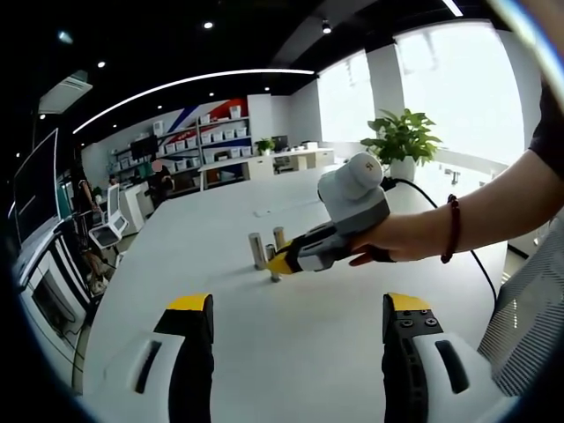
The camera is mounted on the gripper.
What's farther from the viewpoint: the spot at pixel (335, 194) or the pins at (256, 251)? pins at (256, 251)
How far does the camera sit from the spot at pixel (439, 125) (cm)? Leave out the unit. 168.9
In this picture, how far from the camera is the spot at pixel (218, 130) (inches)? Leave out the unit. 176.9
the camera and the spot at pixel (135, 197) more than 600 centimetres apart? no
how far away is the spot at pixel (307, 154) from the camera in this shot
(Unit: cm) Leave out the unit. 355.8
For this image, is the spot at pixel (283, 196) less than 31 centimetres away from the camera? no
